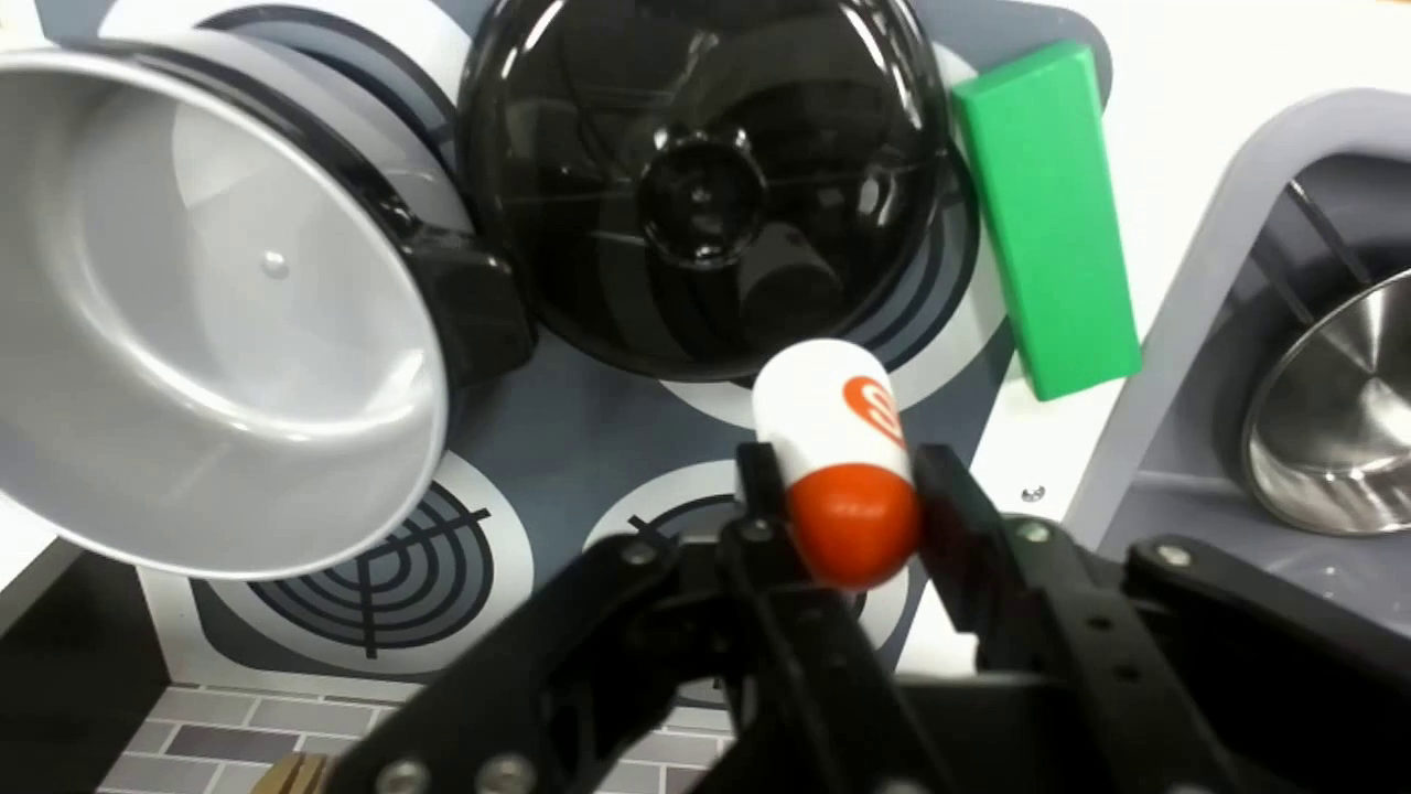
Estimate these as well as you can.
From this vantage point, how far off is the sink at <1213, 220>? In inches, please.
Approximately 8.5 inches.
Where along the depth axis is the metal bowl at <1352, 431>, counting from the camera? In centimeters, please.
32.3 centimeters, roughly.
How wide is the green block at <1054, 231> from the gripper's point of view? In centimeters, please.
Best guess: 3.0 centimeters.
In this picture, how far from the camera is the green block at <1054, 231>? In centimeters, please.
I'd say 20.3 centimeters.
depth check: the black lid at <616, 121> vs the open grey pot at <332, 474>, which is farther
That would be the open grey pot.
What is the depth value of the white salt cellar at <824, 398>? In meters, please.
It's roughly 0.176 meters from the lens.
